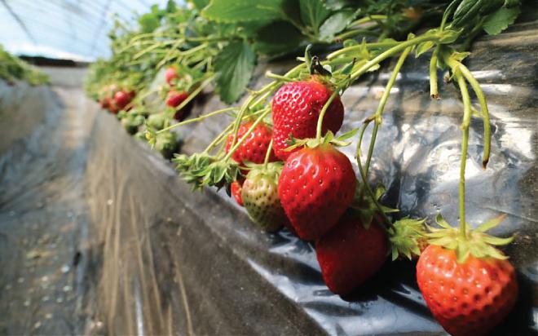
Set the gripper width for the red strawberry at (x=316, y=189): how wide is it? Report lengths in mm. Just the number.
31
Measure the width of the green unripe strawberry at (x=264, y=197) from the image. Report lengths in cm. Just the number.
1.8
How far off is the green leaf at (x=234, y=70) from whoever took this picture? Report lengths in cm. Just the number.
37.5
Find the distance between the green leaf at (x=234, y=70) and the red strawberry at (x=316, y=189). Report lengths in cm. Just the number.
23.7
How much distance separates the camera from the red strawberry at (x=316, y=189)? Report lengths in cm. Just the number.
16.5
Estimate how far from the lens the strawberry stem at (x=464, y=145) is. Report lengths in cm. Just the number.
14.2
